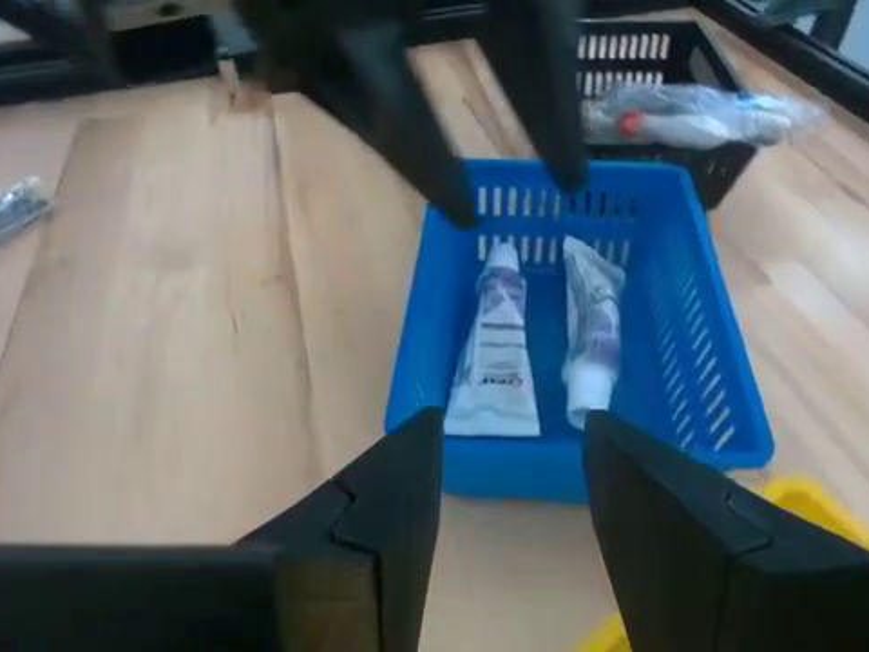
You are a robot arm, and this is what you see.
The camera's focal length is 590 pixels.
Question: How would the gripper need to translate, in its own coordinates, for its tips to touch the black bin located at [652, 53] (m)?
Answer: 0.114 right / 0.092 up / 0.348 forward

